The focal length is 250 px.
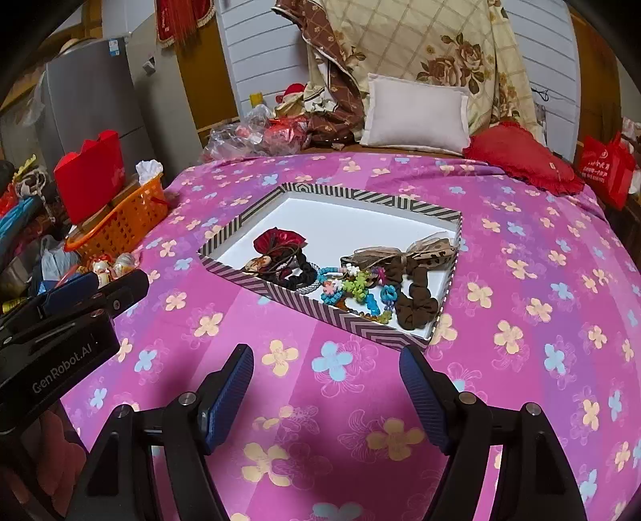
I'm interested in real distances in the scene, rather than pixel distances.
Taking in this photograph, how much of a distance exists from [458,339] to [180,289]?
37.9 centimetres

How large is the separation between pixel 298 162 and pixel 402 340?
23.99 inches

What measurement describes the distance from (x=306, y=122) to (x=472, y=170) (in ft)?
2.210

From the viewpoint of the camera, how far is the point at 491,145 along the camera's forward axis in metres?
0.549

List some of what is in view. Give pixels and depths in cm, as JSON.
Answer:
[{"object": "striped box", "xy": [333, 317], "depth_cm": 23.9}]

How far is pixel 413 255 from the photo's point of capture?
0.879 feet

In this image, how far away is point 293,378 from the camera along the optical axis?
0.222 m

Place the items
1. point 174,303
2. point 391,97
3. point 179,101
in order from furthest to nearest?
1. point 179,101
2. point 391,97
3. point 174,303

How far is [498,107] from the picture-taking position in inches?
23.28

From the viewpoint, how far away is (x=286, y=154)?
75.7 cm

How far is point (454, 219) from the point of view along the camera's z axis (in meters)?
0.319

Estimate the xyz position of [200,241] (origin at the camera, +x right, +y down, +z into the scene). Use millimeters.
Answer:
(-227, -80, 414)

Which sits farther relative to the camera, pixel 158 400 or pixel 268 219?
pixel 268 219

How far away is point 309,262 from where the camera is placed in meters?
0.312

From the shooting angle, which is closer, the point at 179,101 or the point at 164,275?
the point at 164,275

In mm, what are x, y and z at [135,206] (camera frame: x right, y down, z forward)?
(-455, -192, 451)

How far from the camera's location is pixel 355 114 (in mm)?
768

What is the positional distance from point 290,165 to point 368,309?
1.778 feet
